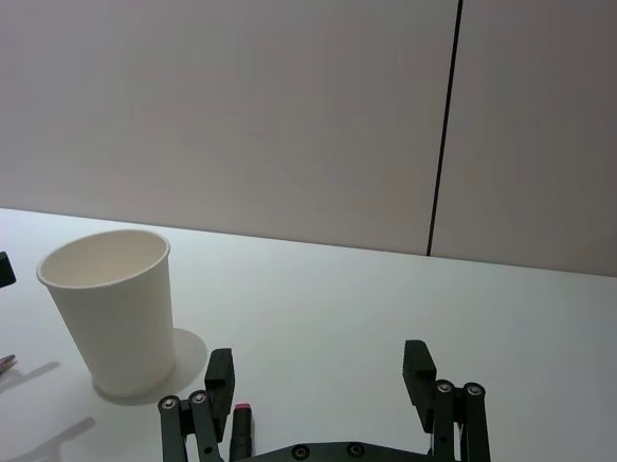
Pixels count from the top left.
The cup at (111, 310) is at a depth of 28 centimeters.
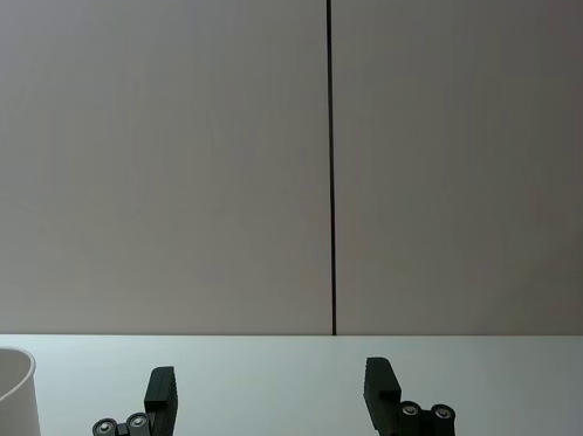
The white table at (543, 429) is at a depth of 37 centimeters.
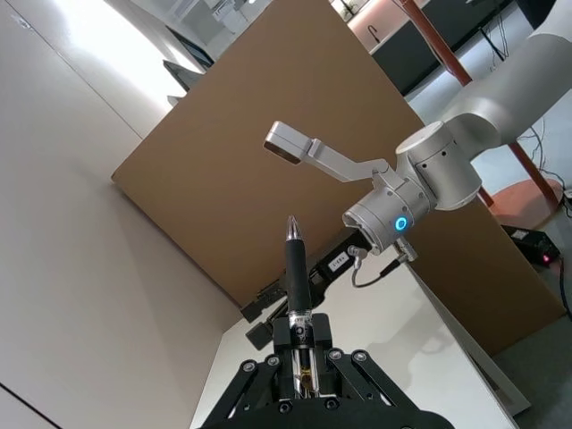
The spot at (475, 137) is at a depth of 38 centimeters.
